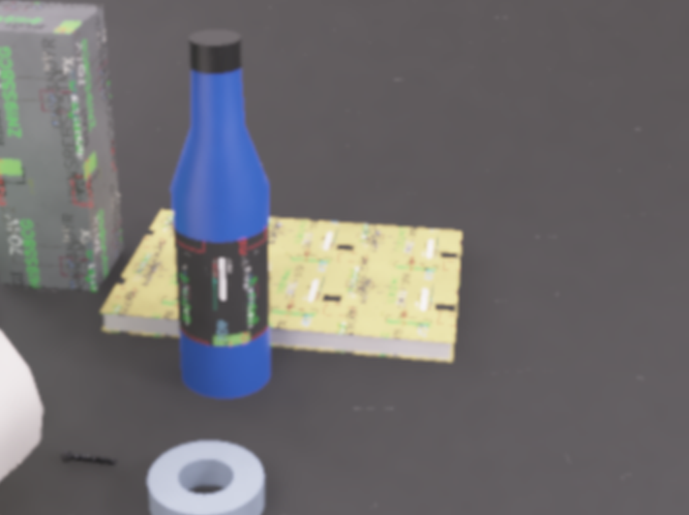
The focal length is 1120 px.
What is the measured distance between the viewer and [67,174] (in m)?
0.798

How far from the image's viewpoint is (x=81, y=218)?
81.3cm

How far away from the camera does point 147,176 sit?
1034 millimetres

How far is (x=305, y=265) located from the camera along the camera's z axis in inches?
33.63

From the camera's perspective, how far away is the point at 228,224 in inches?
26.21

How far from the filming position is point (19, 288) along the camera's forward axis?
0.844m

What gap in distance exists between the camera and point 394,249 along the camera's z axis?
0.882 meters

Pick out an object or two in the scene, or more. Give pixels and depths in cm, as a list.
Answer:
- book (319, 288): 82.3 cm
- bottle (220, 230): 66.7 cm
- box (46, 141): 78.8 cm

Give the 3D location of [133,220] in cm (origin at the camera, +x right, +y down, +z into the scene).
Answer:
(-18.2, -3.2, 95.3)

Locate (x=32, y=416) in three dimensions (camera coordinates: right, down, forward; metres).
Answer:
(-0.141, 0.072, 0.493)

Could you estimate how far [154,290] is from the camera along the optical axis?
0.815 metres
